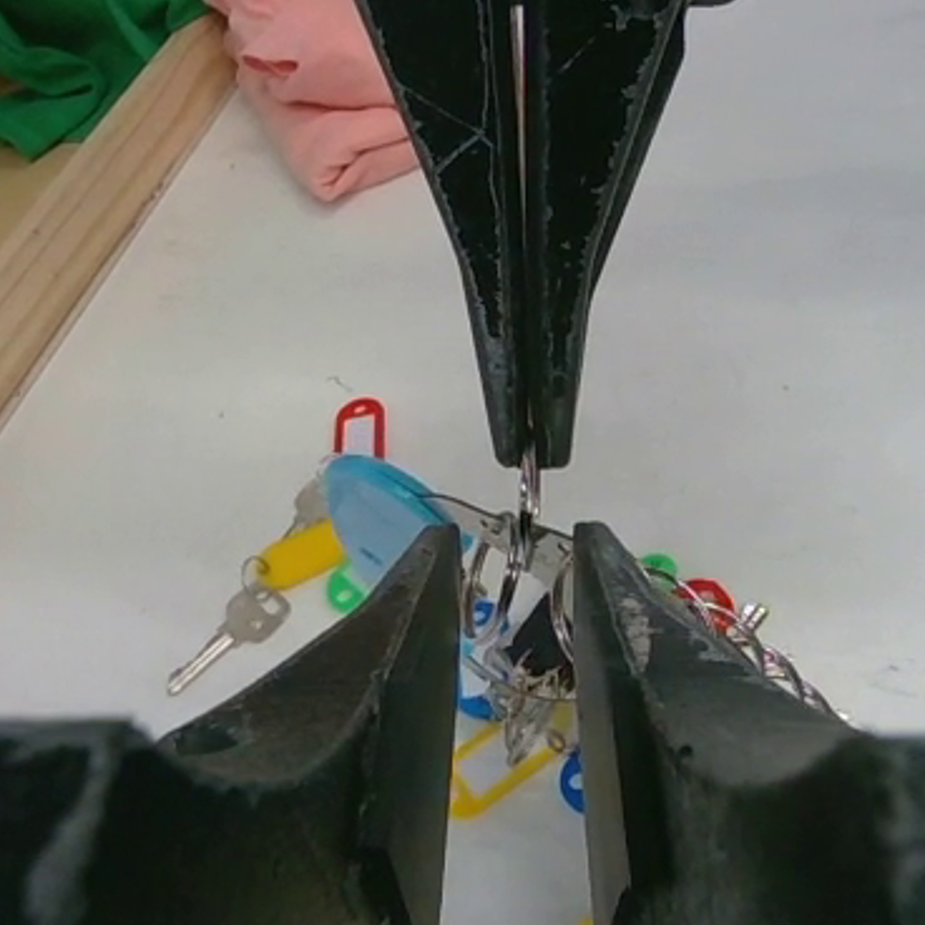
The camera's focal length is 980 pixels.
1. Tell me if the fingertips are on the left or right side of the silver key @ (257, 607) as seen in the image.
Right
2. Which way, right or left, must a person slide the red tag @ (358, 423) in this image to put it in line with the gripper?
Right
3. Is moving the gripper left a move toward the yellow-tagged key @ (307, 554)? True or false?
True
